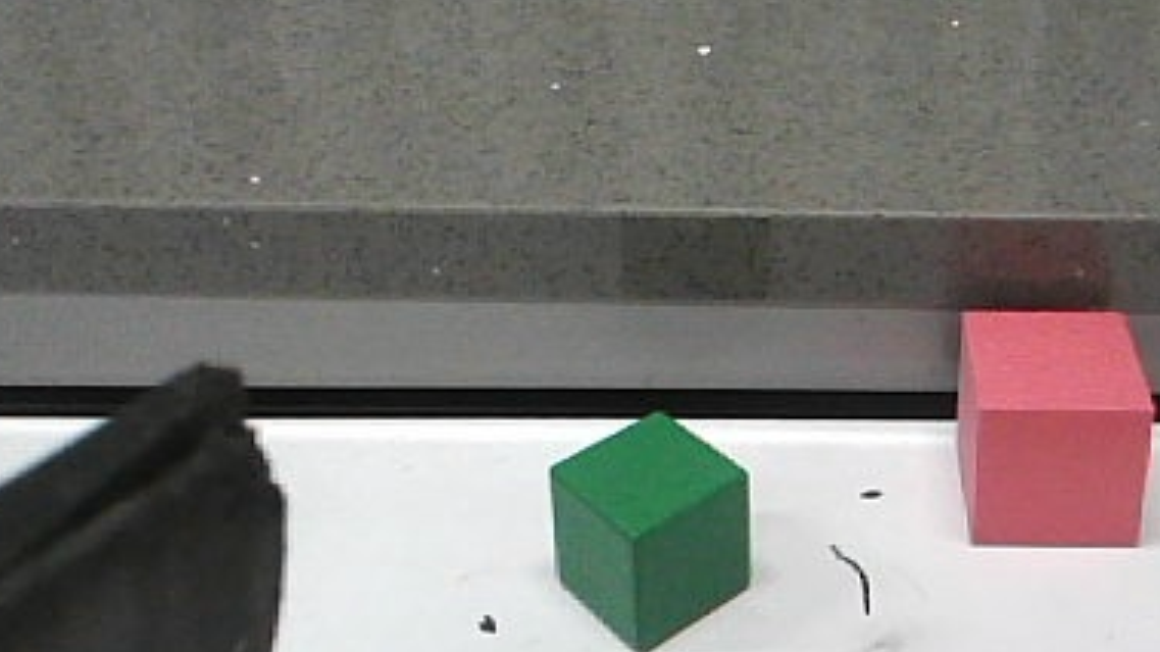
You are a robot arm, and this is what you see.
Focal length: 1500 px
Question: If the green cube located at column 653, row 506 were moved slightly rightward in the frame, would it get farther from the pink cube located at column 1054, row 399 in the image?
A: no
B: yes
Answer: A

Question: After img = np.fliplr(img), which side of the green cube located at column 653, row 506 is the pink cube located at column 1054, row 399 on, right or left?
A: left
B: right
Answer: A

